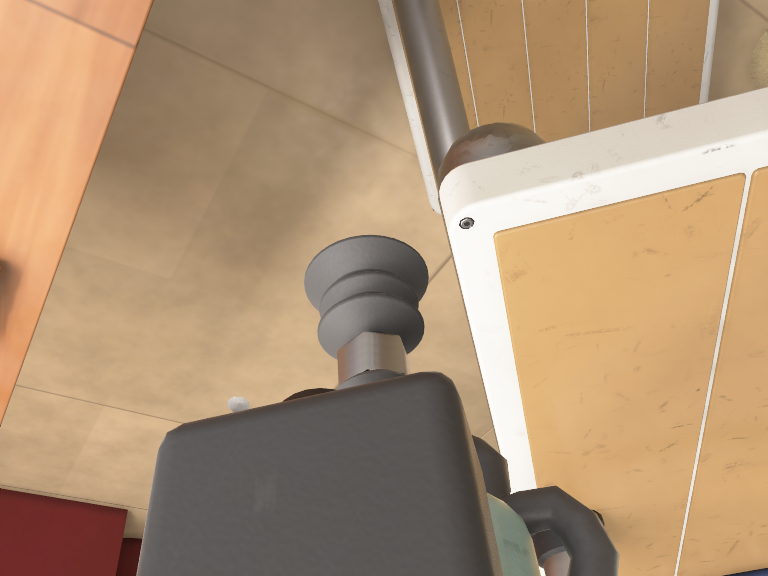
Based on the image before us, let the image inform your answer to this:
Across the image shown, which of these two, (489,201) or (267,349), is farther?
(267,349)

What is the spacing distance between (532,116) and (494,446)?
1.339m

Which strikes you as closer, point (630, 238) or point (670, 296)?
point (630, 238)

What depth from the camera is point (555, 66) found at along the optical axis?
3.625 ft

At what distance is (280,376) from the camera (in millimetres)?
1857

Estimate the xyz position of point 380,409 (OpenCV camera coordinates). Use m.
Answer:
(0.000, 0.012, 0.065)

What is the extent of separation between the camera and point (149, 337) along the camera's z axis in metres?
1.697

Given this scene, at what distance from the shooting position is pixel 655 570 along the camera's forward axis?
1.563 ft

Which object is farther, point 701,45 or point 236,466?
point 701,45

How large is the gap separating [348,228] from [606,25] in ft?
2.209

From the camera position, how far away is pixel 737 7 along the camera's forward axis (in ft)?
3.967

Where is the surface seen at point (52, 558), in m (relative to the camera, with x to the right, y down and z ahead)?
(-1.025, 0.836, 2.089)

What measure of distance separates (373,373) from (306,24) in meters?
1.159

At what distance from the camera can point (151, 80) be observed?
1.211 m

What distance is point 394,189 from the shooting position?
1.433 meters

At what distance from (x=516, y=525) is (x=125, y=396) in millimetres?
1936

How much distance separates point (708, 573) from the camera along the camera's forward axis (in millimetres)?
490

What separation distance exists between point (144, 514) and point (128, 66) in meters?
2.246

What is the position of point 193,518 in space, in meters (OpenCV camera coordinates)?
(-0.017, 0.021, 0.062)

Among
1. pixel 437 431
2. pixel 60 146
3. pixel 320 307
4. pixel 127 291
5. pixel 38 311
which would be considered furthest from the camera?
pixel 127 291

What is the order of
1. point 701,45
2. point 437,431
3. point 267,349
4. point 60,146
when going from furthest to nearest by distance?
point 267,349 → point 701,45 → point 60,146 → point 437,431

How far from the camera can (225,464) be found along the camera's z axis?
2.55 inches
